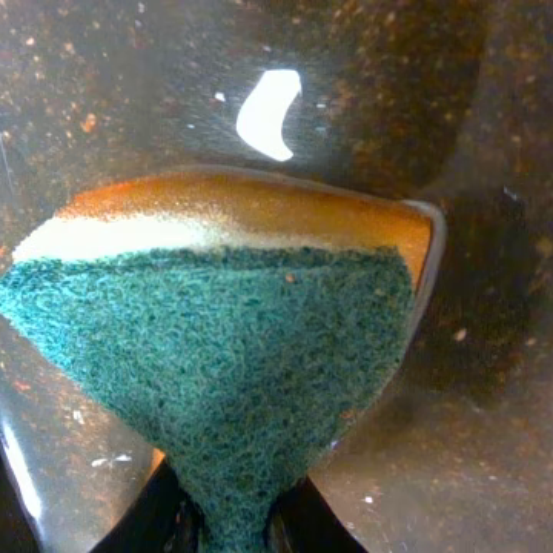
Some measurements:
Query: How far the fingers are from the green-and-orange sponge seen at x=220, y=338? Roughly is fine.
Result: 4cm in a straight line.
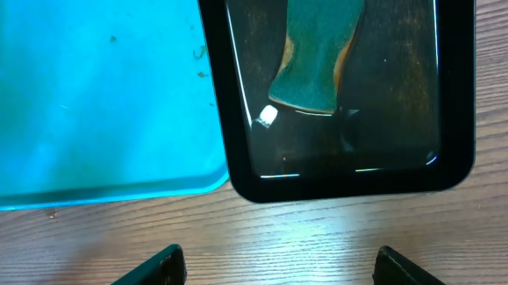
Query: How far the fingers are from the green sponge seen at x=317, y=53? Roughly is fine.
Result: 17cm in a straight line.
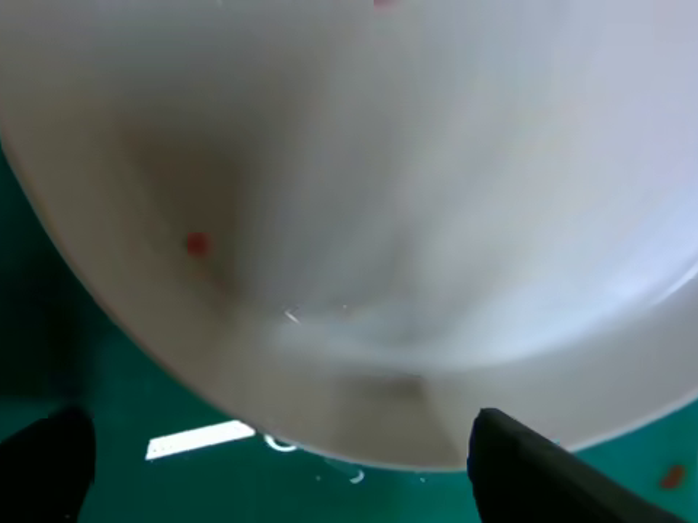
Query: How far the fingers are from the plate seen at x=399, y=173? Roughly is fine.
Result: 6cm in a straight line.
